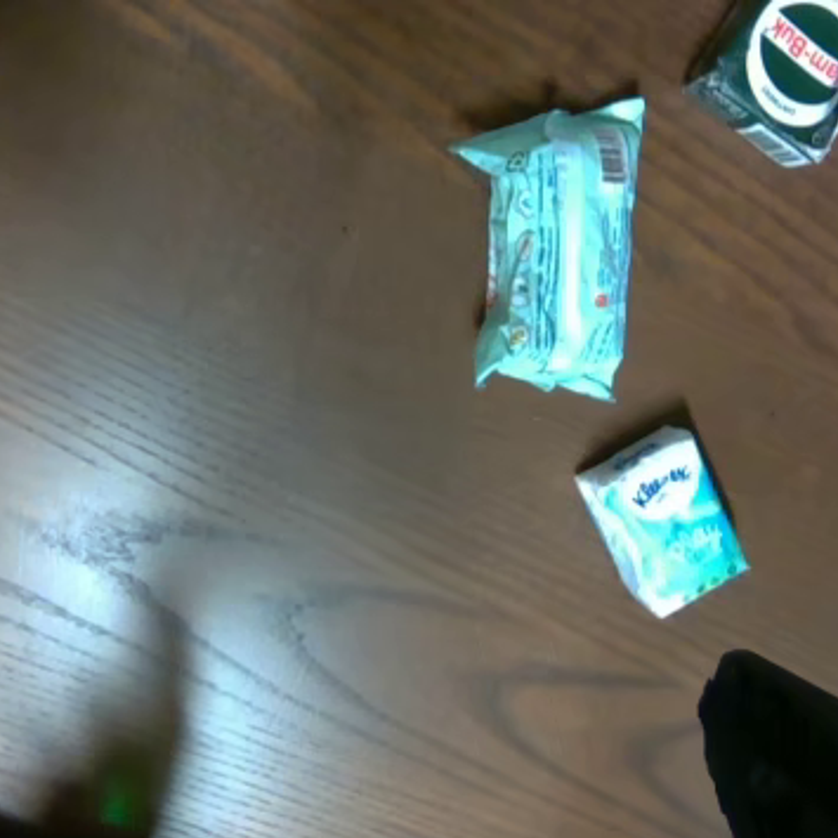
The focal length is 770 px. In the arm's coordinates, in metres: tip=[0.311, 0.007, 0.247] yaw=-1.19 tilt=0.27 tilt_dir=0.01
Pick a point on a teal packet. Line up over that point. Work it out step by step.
Teal packet: pixel (553, 161)
Going straight down, the gripper lands at: (268, 387)
Error right in the picture ≈ 0.111 m
Error up in the picture ≈ 0.094 m
Picture right, in the arm's axes = (cos(yaw), sin(yaw)) = (cos(-1.19), sin(-1.19)) = (0.372, -0.928)
Picture up, in the arm's axes = (-sin(yaw), cos(yaw)) = (0.928, 0.372)
Move = error right × picture right + error up × picture up = 0.111 × (0.372, -0.928) + 0.094 × (0.928, 0.372) = (0.129, -0.068) m
New position = tip + move = (0.311, 0.007) + (0.129, -0.068) = (0.440, -0.061) m
Length of the move = √(0.129² + (-0.068)²) = 0.146 m
Lined up to begin with (within 0.02 m)? 0.146 ≥ 0.02, so no
